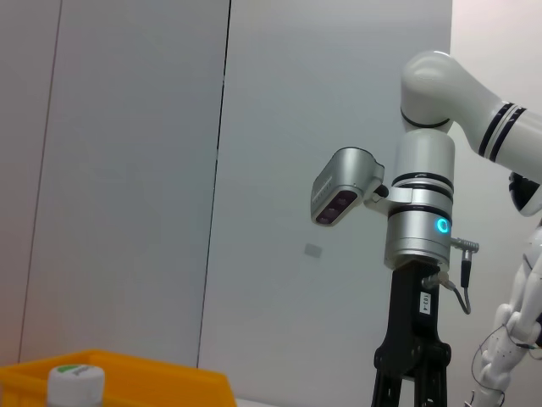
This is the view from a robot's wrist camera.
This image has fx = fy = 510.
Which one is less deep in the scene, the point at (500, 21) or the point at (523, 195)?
point at (523, 195)
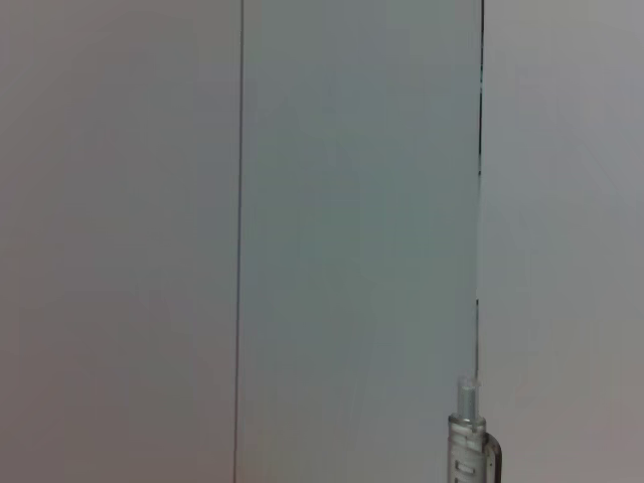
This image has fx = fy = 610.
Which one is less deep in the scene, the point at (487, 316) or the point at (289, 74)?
point at (289, 74)
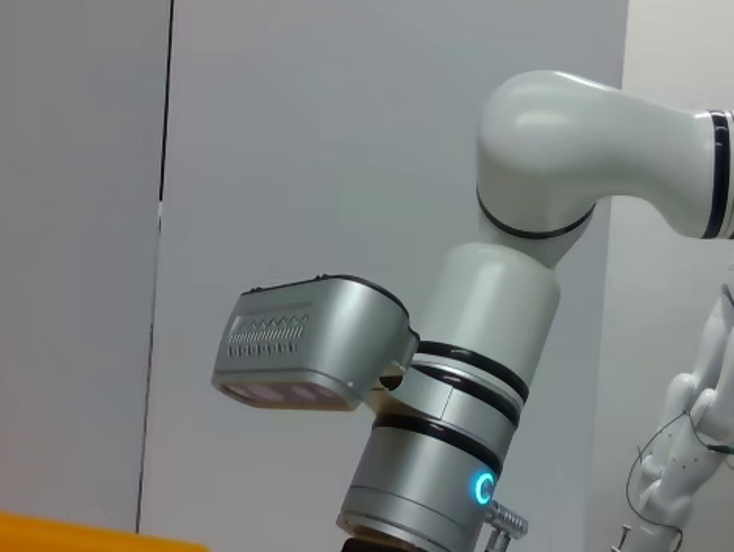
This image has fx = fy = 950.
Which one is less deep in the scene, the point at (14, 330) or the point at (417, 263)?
point at (14, 330)
